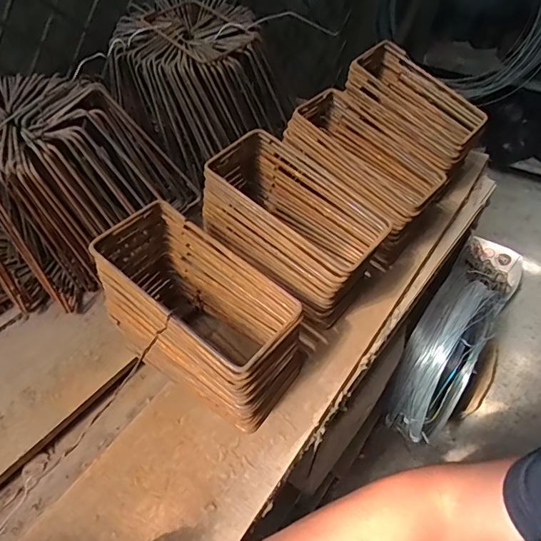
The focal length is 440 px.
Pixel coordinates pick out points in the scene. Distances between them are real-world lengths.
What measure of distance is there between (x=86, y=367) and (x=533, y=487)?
0.451 metres

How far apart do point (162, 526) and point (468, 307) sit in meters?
0.665

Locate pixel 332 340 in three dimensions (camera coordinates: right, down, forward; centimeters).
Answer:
(7.5, 8.3, 53.0)

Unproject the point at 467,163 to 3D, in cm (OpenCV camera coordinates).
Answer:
(32.5, -17.7, 73.4)

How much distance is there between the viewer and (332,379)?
0.494 meters

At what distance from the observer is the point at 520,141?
2.043m

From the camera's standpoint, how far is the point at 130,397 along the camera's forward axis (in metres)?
0.523

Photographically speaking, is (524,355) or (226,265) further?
(524,355)

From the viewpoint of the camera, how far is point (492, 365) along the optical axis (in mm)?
1567

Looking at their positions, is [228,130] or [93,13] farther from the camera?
[93,13]

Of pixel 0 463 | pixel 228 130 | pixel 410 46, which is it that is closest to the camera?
pixel 0 463

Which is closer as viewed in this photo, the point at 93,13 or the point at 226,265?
the point at 226,265

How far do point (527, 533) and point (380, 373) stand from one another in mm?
414

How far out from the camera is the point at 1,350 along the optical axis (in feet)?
1.768

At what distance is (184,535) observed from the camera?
394 millimetres

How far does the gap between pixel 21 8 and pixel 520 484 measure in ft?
3.068

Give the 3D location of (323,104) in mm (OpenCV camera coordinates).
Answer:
(73, -229, 612)

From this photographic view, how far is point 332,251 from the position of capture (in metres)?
0.574

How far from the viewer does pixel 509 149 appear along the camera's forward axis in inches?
81.72

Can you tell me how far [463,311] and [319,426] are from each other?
1.593 ft

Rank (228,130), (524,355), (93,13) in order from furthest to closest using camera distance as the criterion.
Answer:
(524,355) > (93,13) > (228,130)

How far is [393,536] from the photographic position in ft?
1.032

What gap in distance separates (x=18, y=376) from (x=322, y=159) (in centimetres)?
44.3
